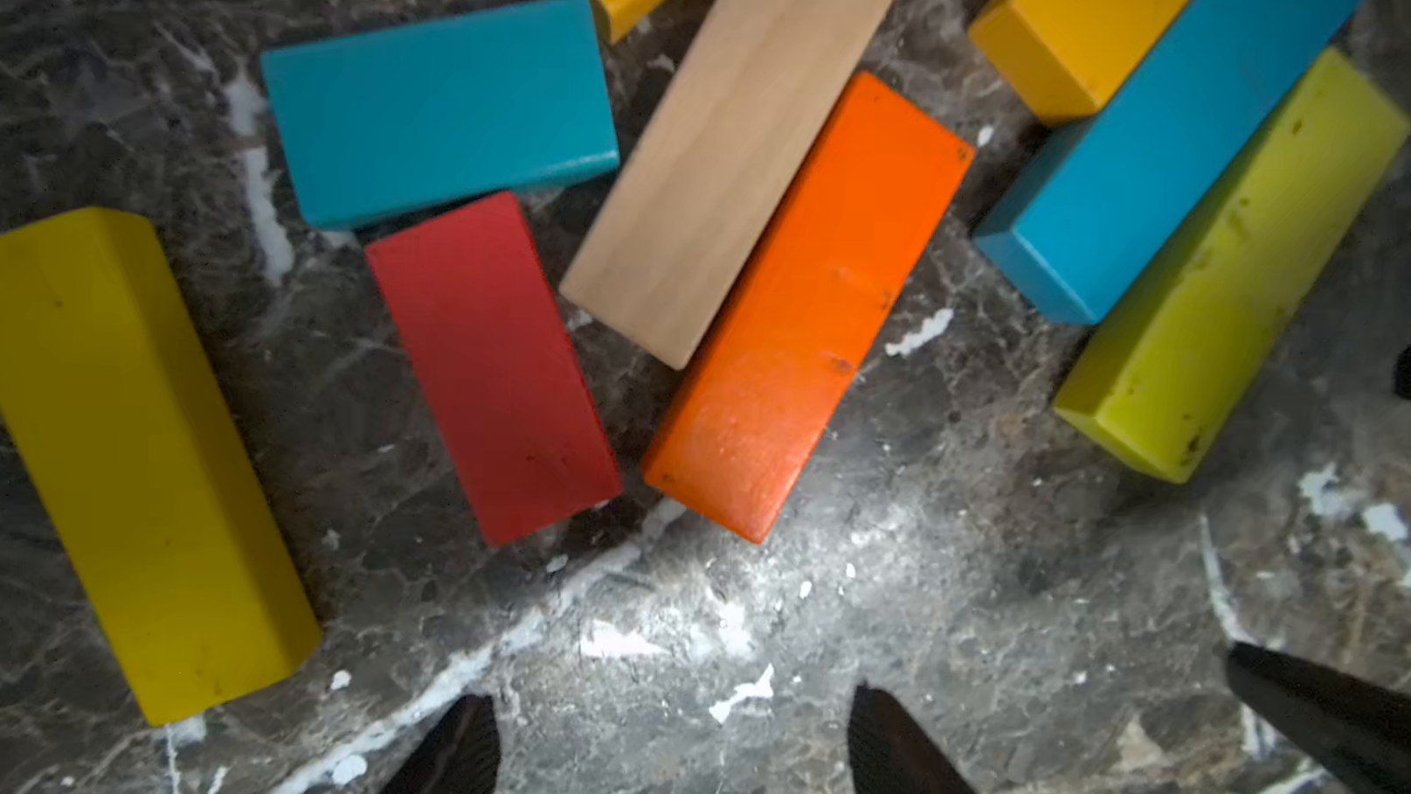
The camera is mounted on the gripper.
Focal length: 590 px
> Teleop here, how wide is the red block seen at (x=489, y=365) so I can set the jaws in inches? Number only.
1.2
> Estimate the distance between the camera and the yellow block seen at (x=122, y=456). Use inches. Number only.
4.3
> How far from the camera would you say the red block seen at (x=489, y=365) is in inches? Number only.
4.6
